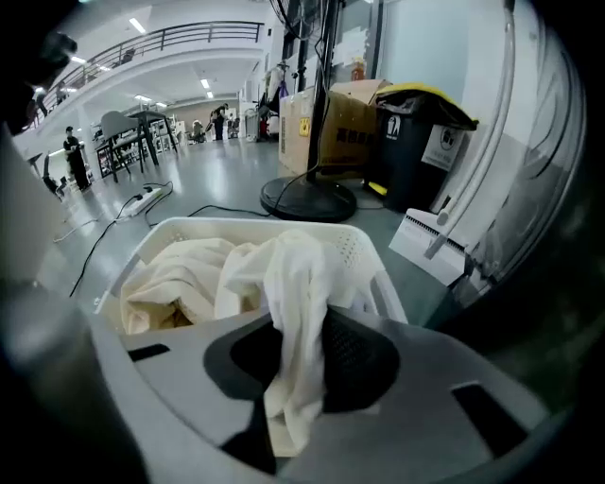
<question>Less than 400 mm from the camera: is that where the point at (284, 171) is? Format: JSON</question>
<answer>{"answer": false}</answer>
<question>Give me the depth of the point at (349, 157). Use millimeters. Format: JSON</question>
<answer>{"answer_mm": 793}</answer>
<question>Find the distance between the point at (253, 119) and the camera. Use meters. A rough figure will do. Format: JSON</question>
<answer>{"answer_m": 2.31}</answer>
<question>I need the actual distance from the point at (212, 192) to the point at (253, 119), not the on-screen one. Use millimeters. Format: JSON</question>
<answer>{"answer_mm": 2817}</answer>
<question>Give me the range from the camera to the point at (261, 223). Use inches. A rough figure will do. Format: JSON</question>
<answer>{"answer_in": 9}</answer>
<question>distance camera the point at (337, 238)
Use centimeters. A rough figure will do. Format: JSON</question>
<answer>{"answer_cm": 24}</answer>
